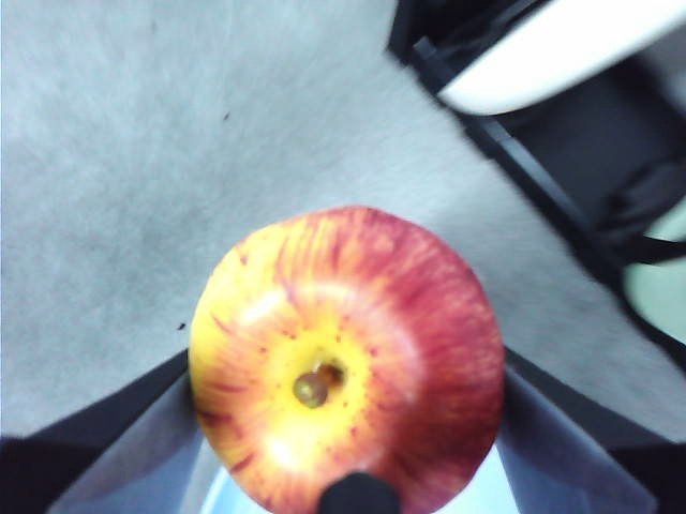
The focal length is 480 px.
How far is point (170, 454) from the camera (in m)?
0.102
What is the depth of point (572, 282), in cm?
27.8
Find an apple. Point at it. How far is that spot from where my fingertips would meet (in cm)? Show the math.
Where the fingertips would meet: pixel (351, 348), depth ≈ 13.4 cm
Apple: pixel (346, 353), depth ≈ 8.8 cm
Ahead = object depth - fingertip depth = 8.8 - 13.4 = -4.6 cm
Right of the fingertips ≈ -0.1 cm
Down from the fingertips ≈ -0.8 cm
Total distance = sqrt(ahead^2 + right^2 + down^2) = sqrt((-4.6)^2 + (-0.1)^2 + (-0.8)^2) = 4.7 cm
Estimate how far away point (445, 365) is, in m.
0.087
